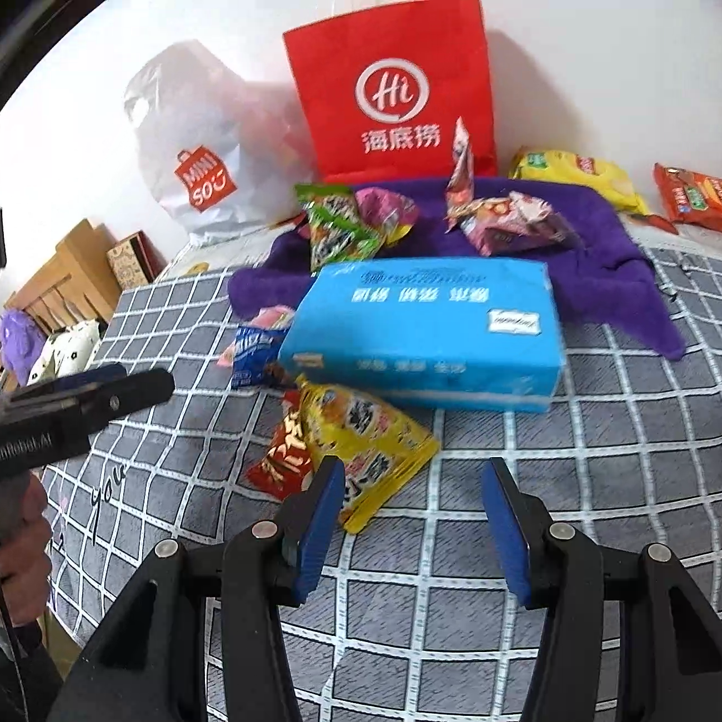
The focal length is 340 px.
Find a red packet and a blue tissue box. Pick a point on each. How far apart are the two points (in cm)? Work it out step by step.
Red packet: pixel (281, 461), depth ≈ 17.8 cm
Blue tissue box: pixel (429, 332), depth ≈ 17.4 cm
Difference across the image ≈ 10.7 cm
Depth difference = 17.8 - 17.4 = 0.4 cm
Straight-line distance = sqrt(difference across the image^2 + depth difference^2) = sqrt(10.7^2 + 0.4^2) = 10.7 cm
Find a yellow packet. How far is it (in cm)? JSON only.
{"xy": [370, 438], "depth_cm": 15.6}
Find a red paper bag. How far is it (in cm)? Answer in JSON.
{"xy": [396, 94], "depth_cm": 29.0}
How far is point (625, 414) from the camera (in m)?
0.187
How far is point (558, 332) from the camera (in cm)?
16.4
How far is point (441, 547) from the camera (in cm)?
15.6
